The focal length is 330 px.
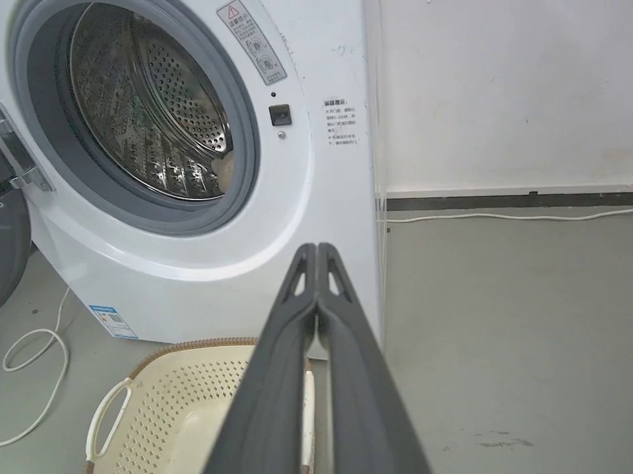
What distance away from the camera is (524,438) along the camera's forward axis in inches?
19.35

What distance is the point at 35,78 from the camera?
1.293ft

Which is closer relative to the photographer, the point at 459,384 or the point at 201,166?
the point at 459,384

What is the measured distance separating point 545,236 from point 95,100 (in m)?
1.012

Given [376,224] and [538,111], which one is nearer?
[376,224]

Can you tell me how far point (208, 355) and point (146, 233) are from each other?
0.227 m

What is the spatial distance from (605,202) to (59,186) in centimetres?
121.9

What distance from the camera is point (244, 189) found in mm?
420

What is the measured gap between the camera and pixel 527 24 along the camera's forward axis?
2.167ft

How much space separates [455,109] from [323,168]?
59.4cm

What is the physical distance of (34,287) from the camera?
0.993 metres

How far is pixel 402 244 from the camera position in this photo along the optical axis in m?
0.887

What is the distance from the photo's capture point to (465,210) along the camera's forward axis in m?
0.942

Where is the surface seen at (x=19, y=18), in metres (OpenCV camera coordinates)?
(-0.337, -0.249, 0.335)

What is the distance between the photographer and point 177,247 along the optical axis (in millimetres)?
518

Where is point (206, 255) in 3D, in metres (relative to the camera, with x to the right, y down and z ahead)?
(-0.179, 0.030, 0.514)

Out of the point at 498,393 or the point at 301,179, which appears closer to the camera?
the point at 301,179

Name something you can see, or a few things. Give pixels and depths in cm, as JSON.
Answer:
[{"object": "white washing machine", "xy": [205, 263], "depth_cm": 52.4}, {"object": "cream basket", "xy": [179, 408], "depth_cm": 57.2}]
